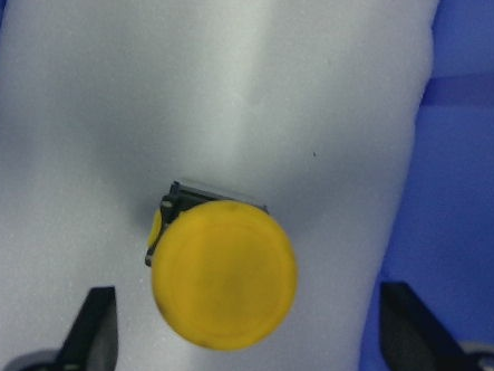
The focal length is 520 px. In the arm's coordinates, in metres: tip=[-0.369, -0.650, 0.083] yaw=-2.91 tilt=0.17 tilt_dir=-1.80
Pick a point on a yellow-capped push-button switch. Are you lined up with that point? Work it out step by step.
Yellow-capped push-button switch: pixel (223, 270)
Going straight down, the gripper lands at: (245, 303)
Offset right in the image ~ -0.009 m
Offset up in the image ~ 0.017 m
Image right, in the arm's axes = (cos(yaw), sin(yaw)) = (cos(-2.91), sin(-2.91)) = (-0.973, -0.230)
Image up, in the arm's axes = (-sin(yaw), cos(yaw)) = (0.230, -0.973)
Move = offset right * image right + offset up * image up = -0.009 * (-0.973, -0.230) + 0.017 * (0.230, -0.973) = (0.013, -0.014) m
New position = tip + move = (-0.369, -0.650) + (0.013, -0.014) = (-0.356, -0.664) m
Length of the move = sqrt(0.013**2 + (-0.014)**2) = 0.019 m
Lined up (within 0.02 m)? 0.019 < 0.02, so yes
